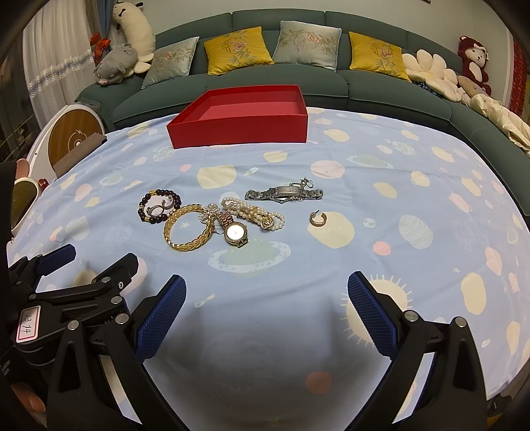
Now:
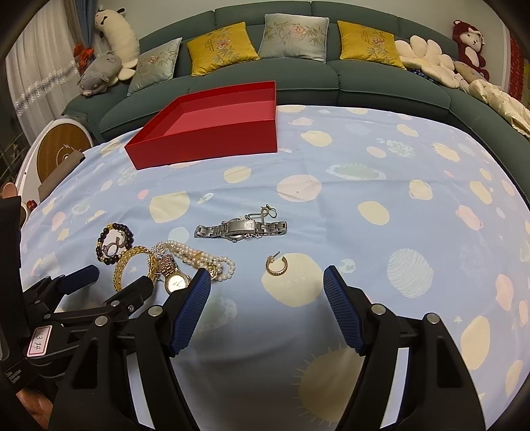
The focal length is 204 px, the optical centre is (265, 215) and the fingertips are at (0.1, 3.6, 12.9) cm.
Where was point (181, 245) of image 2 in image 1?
[239, 201]
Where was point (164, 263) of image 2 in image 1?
[223, 216]
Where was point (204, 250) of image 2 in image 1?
[259, 206]
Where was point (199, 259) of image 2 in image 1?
[256, 212]
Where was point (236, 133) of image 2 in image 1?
[274, 123]
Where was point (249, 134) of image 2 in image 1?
[284, 125]
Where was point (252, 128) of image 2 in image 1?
[286, 120]
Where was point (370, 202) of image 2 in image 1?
[382, 183]
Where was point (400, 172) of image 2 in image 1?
[404, 165]
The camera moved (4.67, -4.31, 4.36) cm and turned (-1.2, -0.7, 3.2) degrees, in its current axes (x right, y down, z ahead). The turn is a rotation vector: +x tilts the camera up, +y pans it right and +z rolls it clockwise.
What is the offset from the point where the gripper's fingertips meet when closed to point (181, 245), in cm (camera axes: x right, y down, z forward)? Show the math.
In image 1: (239, 201)
Lens distortion: too large to triangulate
Estimated depth ≈ 16.3 cm
Right of the camera ≈ -7.2 cm
Down from the camera ≈ 2.6 cm
From the fingertips = (right, down, depth) - fingertips = (-7.2, 2.6, 16.3) - (0.1, 3.6, 12.9) = (-7.3, -1.0, 3.4) cm
Would the fingertips close on that exact spot? no
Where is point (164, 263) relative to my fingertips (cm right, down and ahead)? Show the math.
In image 1: (223, 216)
Lens distortion: too large to triangulate
Estimated depth ≈ 16.0 cm
Right of the camera ≈ -8.8 cm
Down from the camera ≈ 4.3 cm
From the fingertips = (right, down, depth) - fingertips = (-8.8, 4.3, 16.0) - (0.1, 3.6, 12.9) = (-8.9, 0.7, 3.1) cm
Would the fingertips close on that exact spot? no
